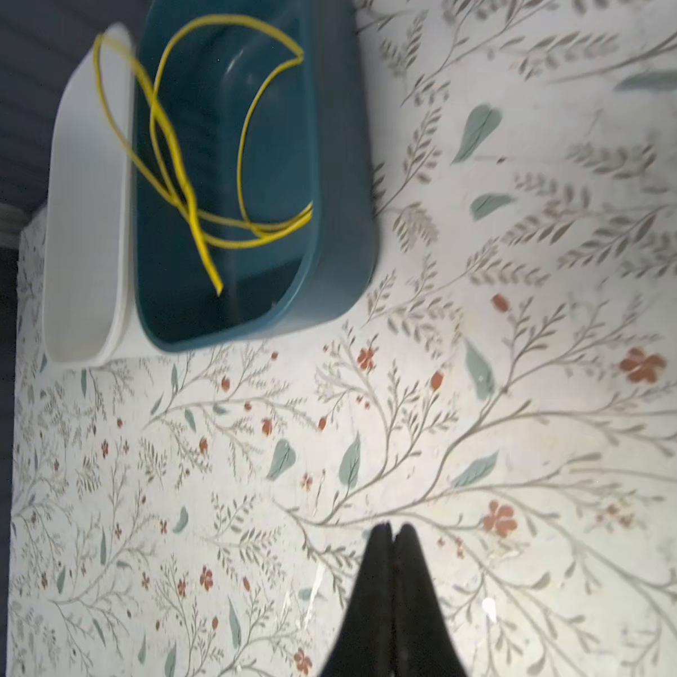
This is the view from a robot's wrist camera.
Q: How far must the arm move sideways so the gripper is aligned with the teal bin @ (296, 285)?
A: 4.2 cm left
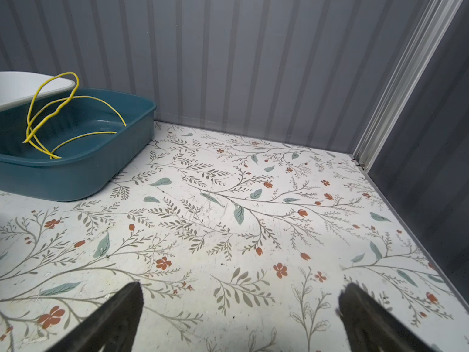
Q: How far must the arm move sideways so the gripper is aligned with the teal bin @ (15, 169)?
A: 23.9 cm left
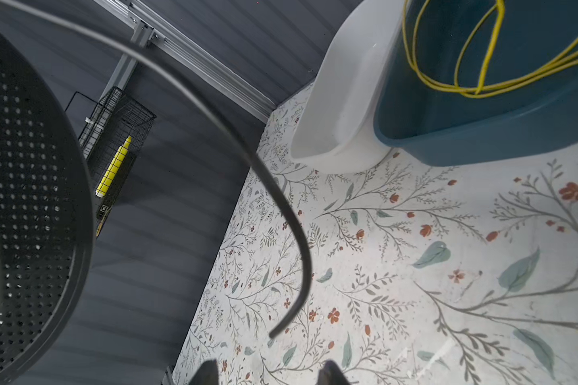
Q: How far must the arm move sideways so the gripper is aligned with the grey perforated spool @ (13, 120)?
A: 10.9 cm left
